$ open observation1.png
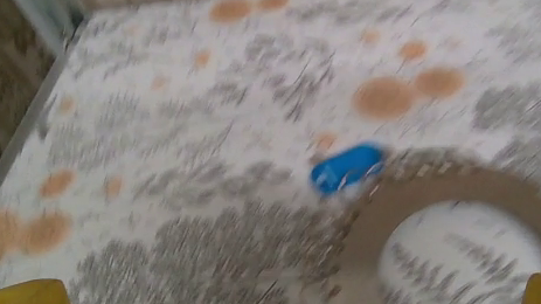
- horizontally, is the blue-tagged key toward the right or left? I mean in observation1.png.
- right
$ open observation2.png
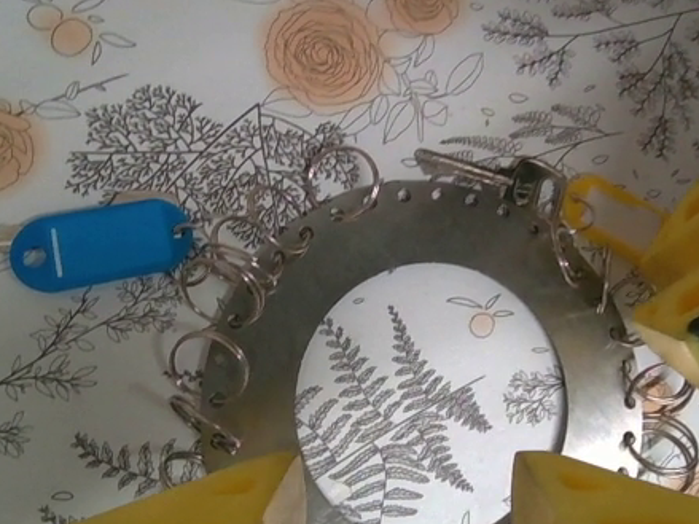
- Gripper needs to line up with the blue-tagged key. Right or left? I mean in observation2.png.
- left
